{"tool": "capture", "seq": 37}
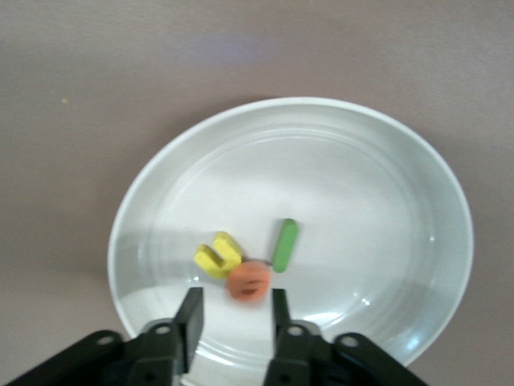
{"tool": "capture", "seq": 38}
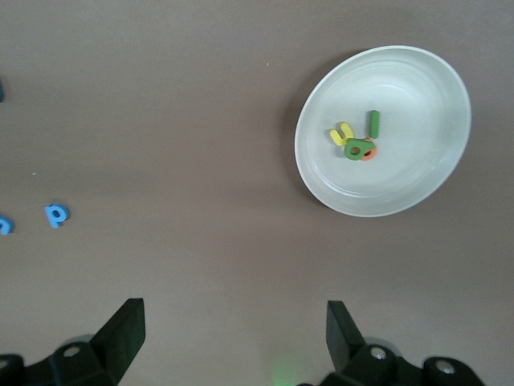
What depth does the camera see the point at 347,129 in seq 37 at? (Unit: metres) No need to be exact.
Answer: 0.16
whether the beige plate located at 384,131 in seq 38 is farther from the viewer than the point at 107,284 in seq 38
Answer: Nope.
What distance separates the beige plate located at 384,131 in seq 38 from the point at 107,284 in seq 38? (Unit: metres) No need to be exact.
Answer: 0.45
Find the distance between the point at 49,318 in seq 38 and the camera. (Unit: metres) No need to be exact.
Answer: 0.51
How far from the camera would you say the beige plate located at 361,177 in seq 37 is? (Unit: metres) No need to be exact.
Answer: 0.17
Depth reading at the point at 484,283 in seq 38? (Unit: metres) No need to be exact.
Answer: 0.47
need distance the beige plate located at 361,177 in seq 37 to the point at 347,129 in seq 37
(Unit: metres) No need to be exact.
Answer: 0.03
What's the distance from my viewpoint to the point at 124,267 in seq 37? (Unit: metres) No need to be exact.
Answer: 0.17
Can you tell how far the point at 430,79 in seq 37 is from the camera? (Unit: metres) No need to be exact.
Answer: 0.16
